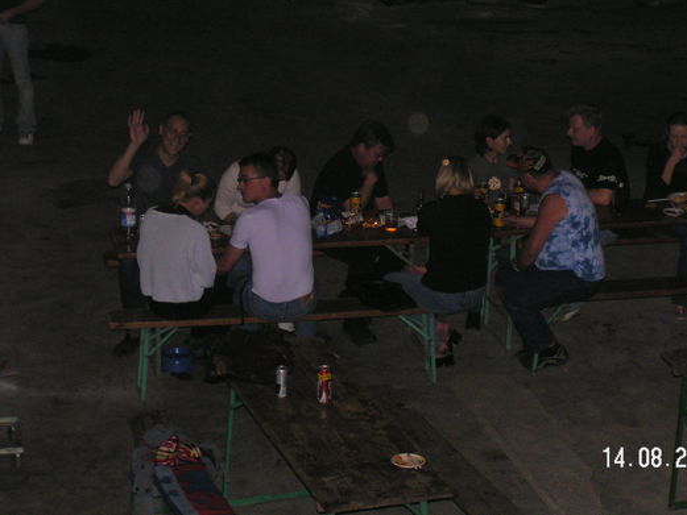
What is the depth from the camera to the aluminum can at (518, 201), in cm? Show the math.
Edge pixels: (517, 187), (518, 215)
True span across the view ≈ 18.1 cm
Apparent span = √((518 − 517)² + (215 − 187)²) = 28 px
Focal length ≈ 2080 px
Distance from the camera = focal length × true span ÷ apparent span = 2080 × 18.1 ÷ 28 = 1344.6 cm
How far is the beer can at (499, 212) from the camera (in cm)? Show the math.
Edge pixels: (500, 197), (498, 227)
True span across the view ≈ 19.4 cm
Apparent span = √((500 − 498)² + (227 − 197)²) = 30 px
Distance from the camera = focal length × true span ÷ apparent span = 2080 × 19.4 ÷ 30 = 1345.1 cm
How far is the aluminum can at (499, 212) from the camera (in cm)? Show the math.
Edge pixels: (499, 197), (498, 227)
True span across the view ≈ 18.9 cm
Apparent span = √((499 − 498)² + (227 − 197)²) = 30 px
Distance from the camera = focal length × true span ÷ apparent span = 2080 × 18.9 ÷ 30 = 1310.4 cm
